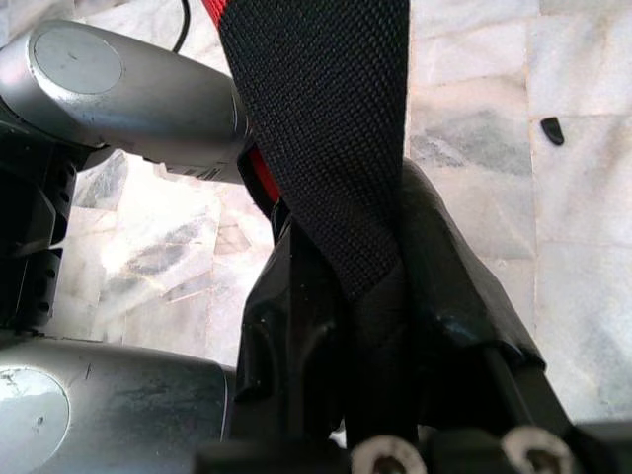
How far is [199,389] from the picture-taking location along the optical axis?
225mm

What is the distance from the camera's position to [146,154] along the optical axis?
0.930ft

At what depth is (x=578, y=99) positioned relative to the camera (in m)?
0.837

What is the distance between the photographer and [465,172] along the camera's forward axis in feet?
2.878

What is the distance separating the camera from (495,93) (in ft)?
2.974

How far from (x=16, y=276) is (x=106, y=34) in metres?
0.164

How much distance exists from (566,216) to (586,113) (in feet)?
0.765

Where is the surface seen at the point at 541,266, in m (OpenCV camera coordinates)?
(0.437, 0.068, 0.768)

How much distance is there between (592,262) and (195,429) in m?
0.784

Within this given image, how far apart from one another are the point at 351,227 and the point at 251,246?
95.9 centimetres

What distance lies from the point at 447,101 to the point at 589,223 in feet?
1.334

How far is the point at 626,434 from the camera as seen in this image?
62 millimetres

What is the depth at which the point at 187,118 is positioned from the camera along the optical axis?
272 mm

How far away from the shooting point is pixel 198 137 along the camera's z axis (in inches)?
11.09

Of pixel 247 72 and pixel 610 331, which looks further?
pixel 610 331

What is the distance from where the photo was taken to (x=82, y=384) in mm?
200

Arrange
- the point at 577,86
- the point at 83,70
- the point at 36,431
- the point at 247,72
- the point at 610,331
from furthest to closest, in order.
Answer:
1. the point at 577,86
2. the point at 610,331
3. the point at 83,70
4. the point at 36,431
5. the point at 247,72

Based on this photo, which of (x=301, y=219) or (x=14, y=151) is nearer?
(x=301, y=219)

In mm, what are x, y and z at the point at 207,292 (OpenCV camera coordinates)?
(-272, 155, 1001)

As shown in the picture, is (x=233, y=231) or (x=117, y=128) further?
(x=233, y=231)

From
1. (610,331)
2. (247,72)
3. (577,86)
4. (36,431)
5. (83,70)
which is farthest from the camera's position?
(577,86)

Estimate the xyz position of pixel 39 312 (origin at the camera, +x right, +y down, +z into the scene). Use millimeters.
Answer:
(-173, 51, 248)

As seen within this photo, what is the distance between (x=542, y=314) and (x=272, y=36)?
82.9cm
